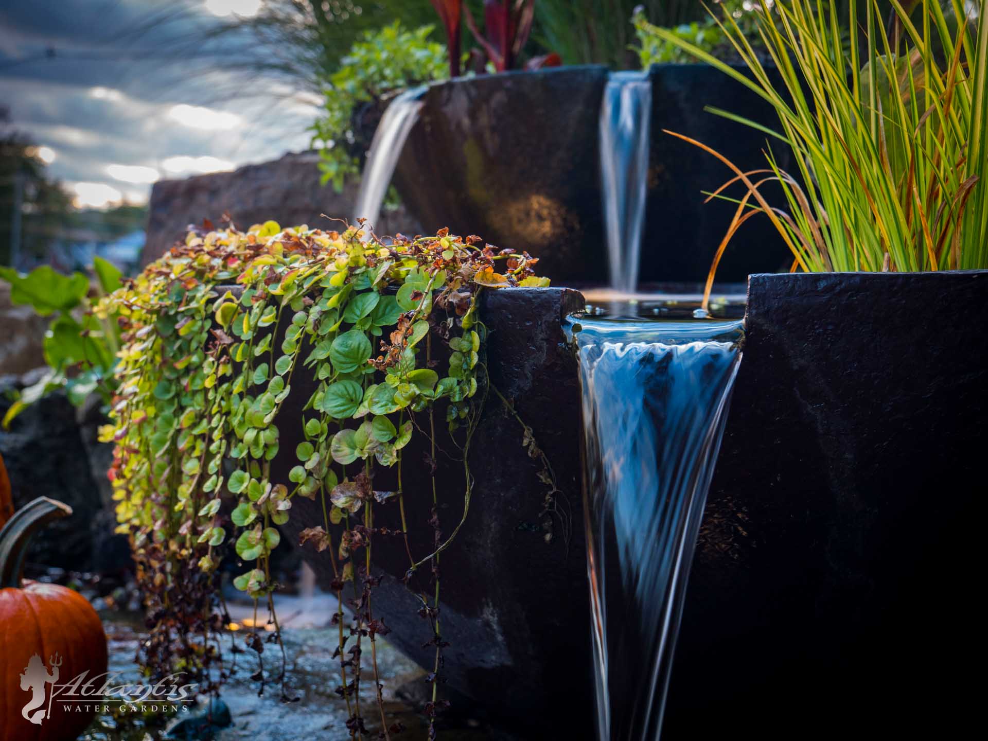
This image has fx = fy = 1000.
How long do you think the waterfall sheet of water at (x=625, y=171) is?
A: 0.65m
B: 0.32m
C: 1.30m
B
Check whether the width of the waterfall sheet of water at (x=625, y=171) is under 0.05m.
A: No
B: Yes
A
Depth estimate for the black stone water bowl at (x=554, y=171), please.
A: 5.23m
B: 9.71m
C: 1.52m
D: 2.82m
C
